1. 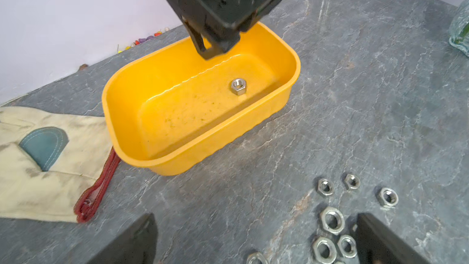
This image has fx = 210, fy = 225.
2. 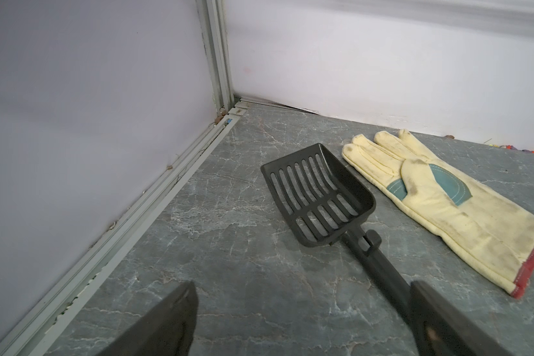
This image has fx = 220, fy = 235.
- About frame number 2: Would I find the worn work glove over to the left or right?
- right
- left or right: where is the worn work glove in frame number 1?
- left
